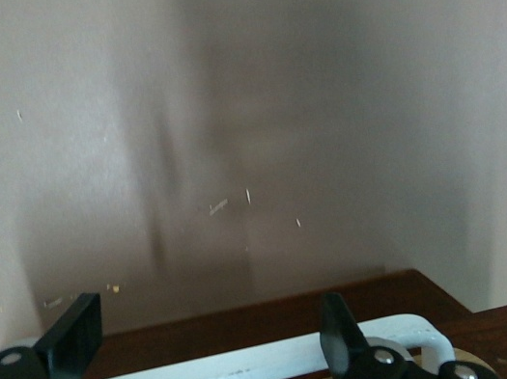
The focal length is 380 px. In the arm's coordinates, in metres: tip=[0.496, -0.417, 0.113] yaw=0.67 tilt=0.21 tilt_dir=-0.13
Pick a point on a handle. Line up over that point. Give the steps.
Handle: at (260, 363)
Where the gripper would land: (197, 207)
Offset right in the picture ≈ 0.016 m
Offset up in the picture ≈ -0.010 m
Picture right, in the arm's axes = (cos(yaw), sin(yaw)) = (cos(0.67), sin(0.67)) = (0.784, 0.621)
Picture up, in the arm's axes = (-sin(yaw), cos(yaw)) = (-0.621, 0.784)
Move = offset right × picture right + offset up × picture up = 0.016 × (0.784, 0.621) + (-0.010) × (-0.621, 0.784) = (0.019, 0.002) m
New position = tip + move = (0.496, -0.417) + (0.019, 0.002) = (0.515, -0.415) m
Length of the move = √(0.019² + 0.002²) = 0.019 m
Lined up before moving (within 0.02 m)? 0.019 < 0.02, so yes
